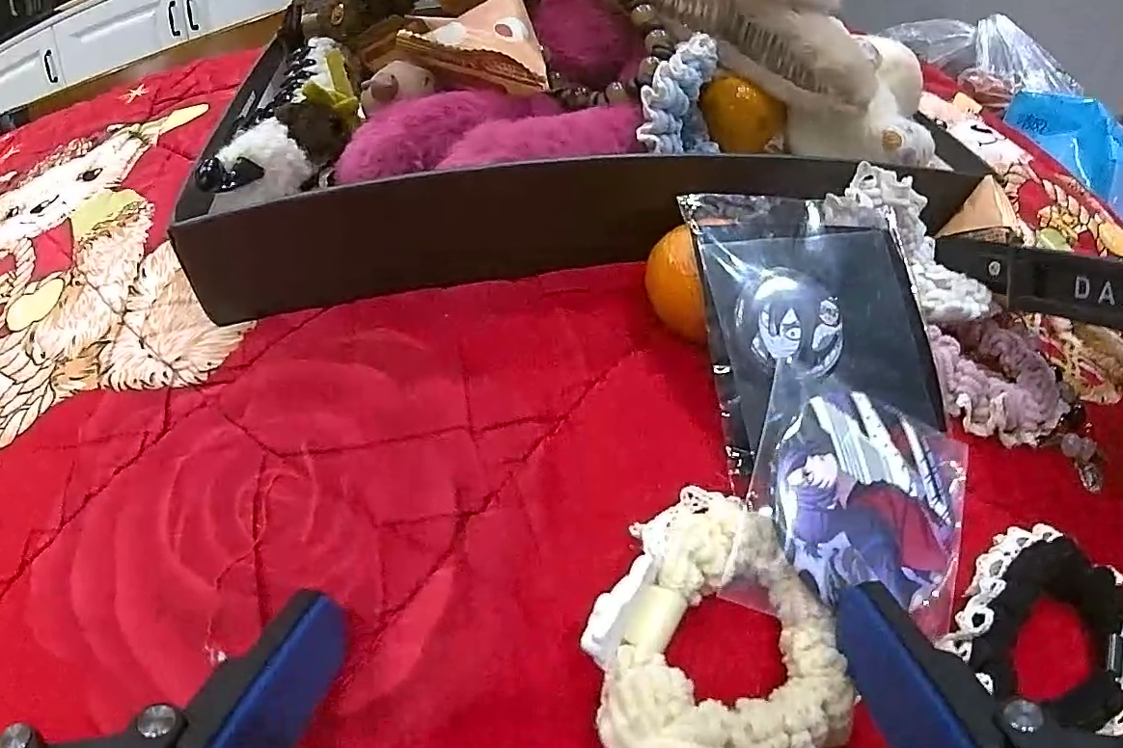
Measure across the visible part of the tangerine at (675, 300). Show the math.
Actual size ≈ 2.8 cm
Edges: (664, 237), (682, 337)
Apparent size = sqrt((682 - 664)^2 + (337 - 237)^2) = 102 px
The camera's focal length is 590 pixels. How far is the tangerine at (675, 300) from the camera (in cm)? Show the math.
Distance from the camera = focal length * actual size / apparent size = 590 * 2.8 / 102 = 16.2 cm
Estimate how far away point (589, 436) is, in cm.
14.2
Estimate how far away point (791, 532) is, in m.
0.113
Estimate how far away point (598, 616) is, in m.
0.101
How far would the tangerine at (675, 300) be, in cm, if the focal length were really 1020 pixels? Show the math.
Distance from the camera = focal length * actual size / apparent size = 1020 * 2.8 / 102 = 28.0 cm
